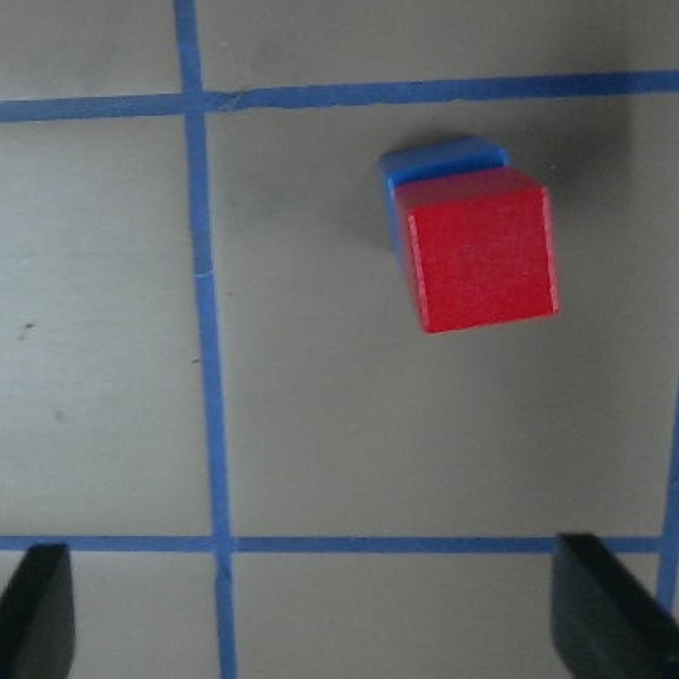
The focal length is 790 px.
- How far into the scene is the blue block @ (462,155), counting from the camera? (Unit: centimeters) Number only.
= 32.7
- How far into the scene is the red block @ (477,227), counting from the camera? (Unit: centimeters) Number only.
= 28.4
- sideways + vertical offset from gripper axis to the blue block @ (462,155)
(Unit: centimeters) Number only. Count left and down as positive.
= -7.6, -8.6
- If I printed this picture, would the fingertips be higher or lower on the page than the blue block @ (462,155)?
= lower
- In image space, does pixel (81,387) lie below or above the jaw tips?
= above
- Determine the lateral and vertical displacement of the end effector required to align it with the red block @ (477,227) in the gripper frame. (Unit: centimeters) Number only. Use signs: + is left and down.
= -7.0, -5.9
